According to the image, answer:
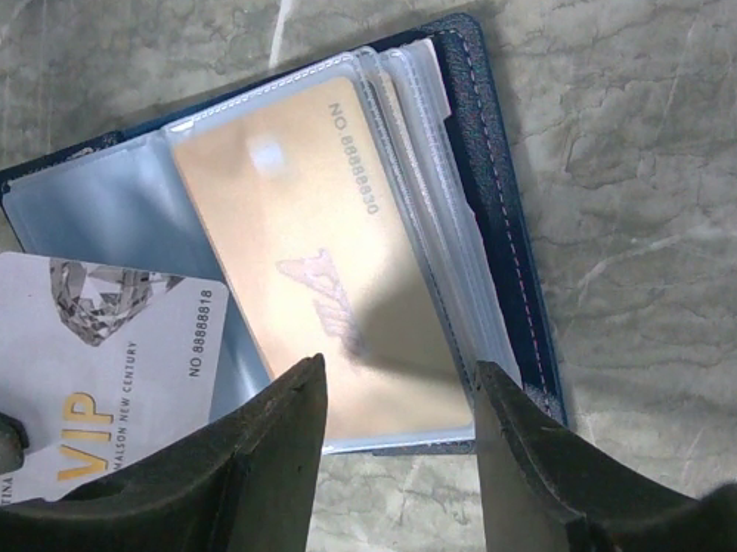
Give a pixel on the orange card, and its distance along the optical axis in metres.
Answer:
(302, 222), 0.154 metres

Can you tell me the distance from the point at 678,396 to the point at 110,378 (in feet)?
0.470

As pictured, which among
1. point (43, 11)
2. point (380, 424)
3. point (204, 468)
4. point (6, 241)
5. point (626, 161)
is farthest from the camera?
point (6, 241)

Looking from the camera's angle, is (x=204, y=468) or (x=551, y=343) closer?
(x=204, y=468)

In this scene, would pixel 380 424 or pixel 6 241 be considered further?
pixel 6 241

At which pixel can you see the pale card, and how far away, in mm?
(104, 350), 174 mm

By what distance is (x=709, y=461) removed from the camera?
0.456 ft

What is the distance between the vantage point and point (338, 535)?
20.2cm

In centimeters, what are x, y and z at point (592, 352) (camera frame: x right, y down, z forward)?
(5.2, 1.8, 14.5)

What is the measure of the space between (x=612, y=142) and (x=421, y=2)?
5.2 cm

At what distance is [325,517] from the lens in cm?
20.3

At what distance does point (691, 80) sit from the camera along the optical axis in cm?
12.0

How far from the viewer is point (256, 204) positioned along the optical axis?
0.520 feet

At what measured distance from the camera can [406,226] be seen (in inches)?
5.63

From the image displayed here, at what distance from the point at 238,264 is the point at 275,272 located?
0.011 meters

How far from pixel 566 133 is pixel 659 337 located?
0.162 feet

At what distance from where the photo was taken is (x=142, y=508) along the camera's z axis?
66mm

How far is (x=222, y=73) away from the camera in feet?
0.565

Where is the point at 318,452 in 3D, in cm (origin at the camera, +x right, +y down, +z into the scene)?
(-1.0, 3.7, 13.4)
